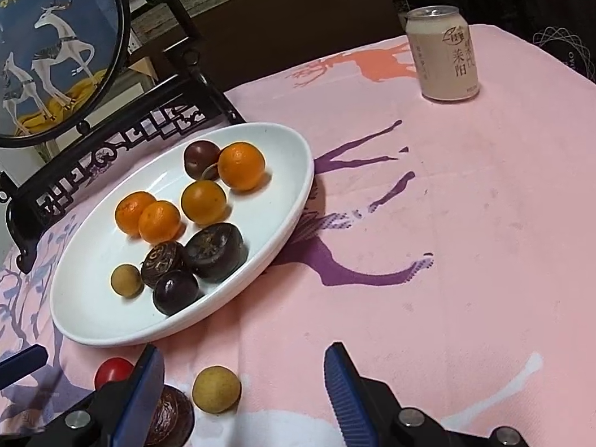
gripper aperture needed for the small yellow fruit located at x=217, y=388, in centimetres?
Close to 2.5 centimetres.
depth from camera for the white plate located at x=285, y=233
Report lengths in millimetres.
The white plate located at x=285, y=233 sits about 198 millimetres away.
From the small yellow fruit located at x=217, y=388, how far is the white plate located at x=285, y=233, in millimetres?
Straight line: 94 millimetres.
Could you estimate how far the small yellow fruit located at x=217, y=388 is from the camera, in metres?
Looks like 0.167 metres.
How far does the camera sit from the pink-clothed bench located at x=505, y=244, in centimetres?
I'd say 15.7 centimetres.
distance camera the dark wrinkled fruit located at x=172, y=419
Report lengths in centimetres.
It's about 16.7 centimetres away.
